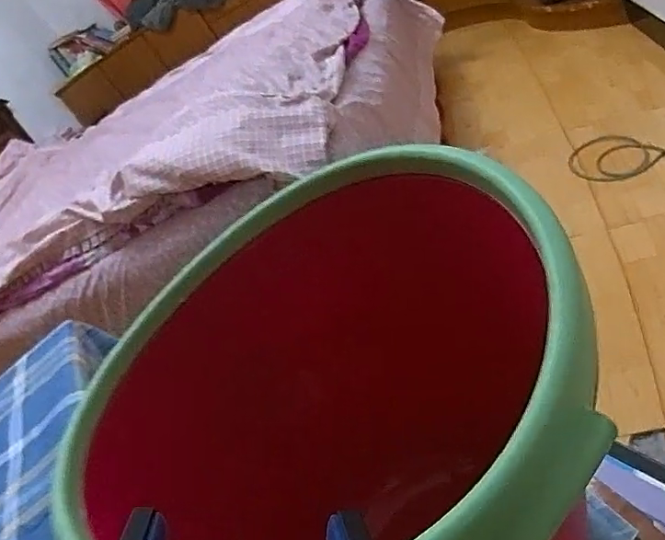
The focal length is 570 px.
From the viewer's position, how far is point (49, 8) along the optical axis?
332.7 cm

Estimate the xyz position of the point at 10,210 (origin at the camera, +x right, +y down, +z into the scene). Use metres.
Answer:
(-1.200, -0.272, 1.914)

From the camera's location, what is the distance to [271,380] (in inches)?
13.53

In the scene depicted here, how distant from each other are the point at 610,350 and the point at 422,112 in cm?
77.6

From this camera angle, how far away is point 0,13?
3.058 meters

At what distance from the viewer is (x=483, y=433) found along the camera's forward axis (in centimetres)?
36.7

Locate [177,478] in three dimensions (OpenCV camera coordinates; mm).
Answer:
(-85, 116, 294)

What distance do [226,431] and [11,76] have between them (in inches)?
140.27

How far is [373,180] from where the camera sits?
0.974 feet

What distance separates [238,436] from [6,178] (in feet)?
8.337

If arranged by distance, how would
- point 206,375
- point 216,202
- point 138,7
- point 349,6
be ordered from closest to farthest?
point 206,375, point 216,202, point 349,6, point 138,7

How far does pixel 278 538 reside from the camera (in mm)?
338

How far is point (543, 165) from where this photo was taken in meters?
1.390

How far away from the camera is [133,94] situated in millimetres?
3300

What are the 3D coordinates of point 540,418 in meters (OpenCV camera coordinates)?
(0.060, 0.039, 0.150)

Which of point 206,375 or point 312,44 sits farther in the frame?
point 312,44

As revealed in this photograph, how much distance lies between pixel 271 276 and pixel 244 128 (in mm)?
501

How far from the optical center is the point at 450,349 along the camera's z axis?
33.1 centimetres

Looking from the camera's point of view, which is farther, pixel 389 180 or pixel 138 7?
pixel 138 7

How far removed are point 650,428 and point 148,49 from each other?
3248 millimetres

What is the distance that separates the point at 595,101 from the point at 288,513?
5.258 ft

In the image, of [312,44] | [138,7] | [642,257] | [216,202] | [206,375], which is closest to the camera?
[206,375]
